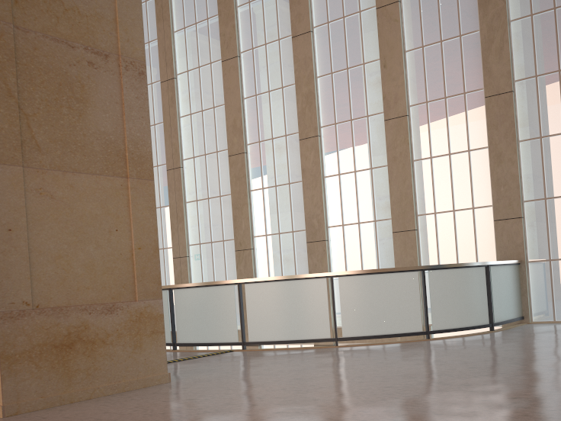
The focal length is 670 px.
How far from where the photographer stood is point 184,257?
26545mm

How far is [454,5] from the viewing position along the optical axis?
2022cm

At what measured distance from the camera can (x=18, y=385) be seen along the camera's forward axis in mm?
9451

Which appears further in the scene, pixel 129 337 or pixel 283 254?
pixel 283 254

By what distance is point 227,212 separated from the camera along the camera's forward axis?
1001 inches

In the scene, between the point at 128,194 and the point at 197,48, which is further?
the point at 197,48

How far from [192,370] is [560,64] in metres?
12.7

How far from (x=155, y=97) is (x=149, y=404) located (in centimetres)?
2035

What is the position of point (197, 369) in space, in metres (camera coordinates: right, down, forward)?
(-1.66, 3.15, 13.21)

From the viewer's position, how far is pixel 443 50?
2035 centimetres

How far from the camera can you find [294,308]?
52.7 ft

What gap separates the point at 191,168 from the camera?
2667 centimetres

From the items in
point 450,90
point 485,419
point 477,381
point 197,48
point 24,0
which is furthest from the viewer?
point 197,48

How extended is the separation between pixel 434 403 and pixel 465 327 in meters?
8.65

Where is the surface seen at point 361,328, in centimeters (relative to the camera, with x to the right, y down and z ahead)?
(191, 277, 1566)

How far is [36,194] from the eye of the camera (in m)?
10.2

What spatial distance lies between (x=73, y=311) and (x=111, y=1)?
5232mm

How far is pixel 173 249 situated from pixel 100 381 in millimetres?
16531

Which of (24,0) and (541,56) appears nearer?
(24,0)

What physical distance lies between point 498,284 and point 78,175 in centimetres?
1098

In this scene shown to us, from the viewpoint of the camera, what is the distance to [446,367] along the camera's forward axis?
35.5 feet

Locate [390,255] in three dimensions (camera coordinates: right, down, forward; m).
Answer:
(3.47, 1.40, 21.08)

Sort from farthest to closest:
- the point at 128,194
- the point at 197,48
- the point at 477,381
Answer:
the point at 197,48 → the point at 128,194 → the point at 477,381
